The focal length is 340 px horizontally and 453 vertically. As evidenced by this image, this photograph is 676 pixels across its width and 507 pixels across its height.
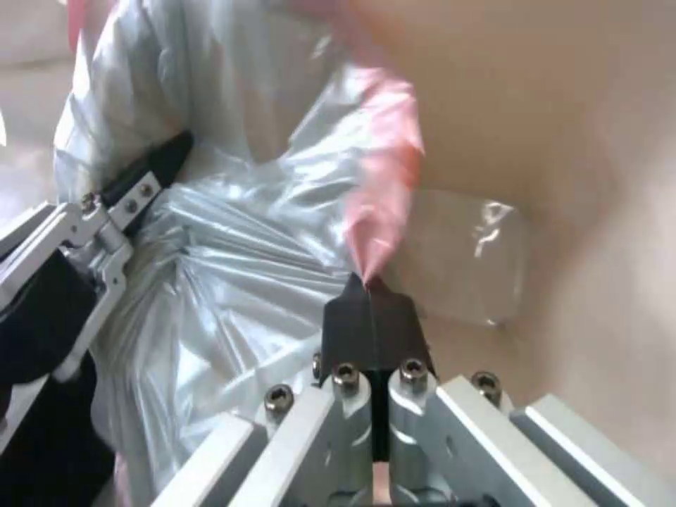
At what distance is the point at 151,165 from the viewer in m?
0.18

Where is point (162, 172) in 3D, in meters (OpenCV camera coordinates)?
(-0.096, -0.033, 0.185)

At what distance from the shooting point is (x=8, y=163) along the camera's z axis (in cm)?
28.9

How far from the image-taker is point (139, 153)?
181 millimetres

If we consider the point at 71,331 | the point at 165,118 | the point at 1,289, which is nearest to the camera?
the point at 1,289

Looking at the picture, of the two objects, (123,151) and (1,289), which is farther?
(123,151)

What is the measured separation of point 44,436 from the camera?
162mm

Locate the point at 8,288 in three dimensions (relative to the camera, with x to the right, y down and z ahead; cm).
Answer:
(-13.0, 1.0, 13.4)

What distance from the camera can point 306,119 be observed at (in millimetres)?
177

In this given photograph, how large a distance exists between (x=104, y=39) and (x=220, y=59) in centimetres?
5.5

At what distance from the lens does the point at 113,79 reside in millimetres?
168

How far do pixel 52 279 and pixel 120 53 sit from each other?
3.39 inches

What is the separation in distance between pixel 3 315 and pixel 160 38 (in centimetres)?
11.3

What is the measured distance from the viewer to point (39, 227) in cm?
15.2

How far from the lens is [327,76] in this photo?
16.8 centimetres

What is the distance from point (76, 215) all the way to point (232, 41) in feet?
0.32
